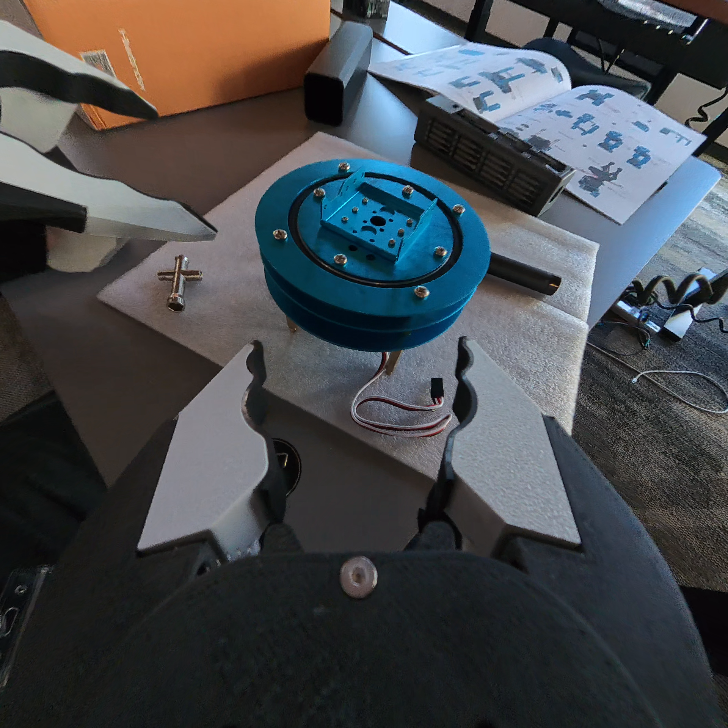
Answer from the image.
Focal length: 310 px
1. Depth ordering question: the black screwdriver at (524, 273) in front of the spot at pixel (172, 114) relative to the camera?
yep
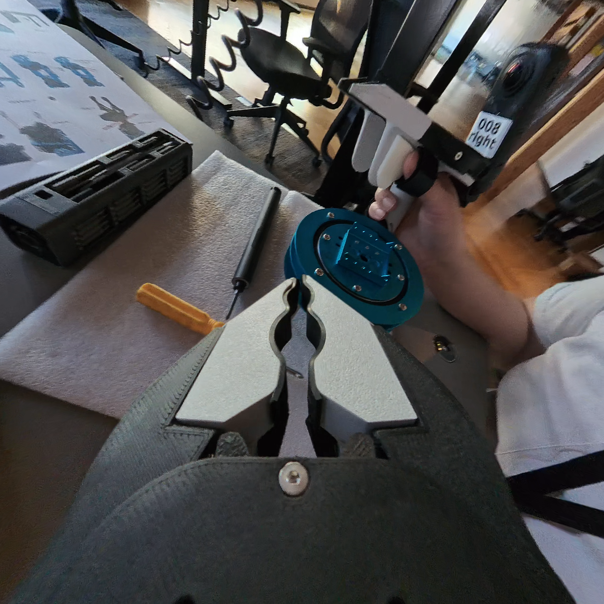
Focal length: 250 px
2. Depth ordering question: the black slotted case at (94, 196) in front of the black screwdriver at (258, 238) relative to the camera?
yep
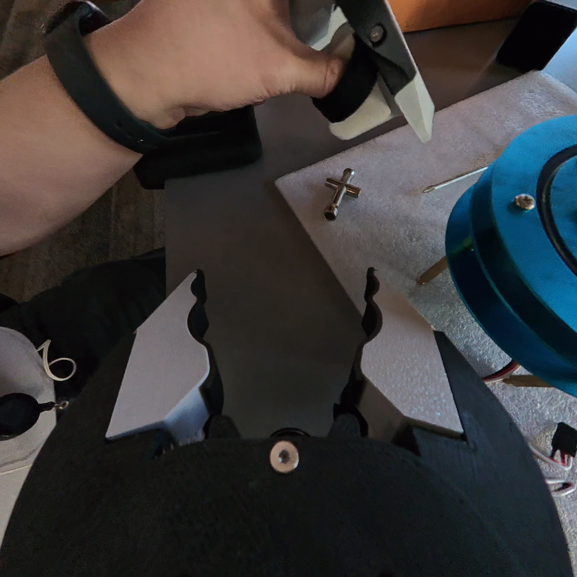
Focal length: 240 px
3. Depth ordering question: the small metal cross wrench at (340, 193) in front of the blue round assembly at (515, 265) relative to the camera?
nope
